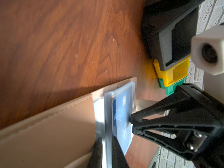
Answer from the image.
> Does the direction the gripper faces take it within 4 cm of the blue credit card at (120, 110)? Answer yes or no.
Yes.
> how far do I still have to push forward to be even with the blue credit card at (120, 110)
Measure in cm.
Looks like 3.2 cm.
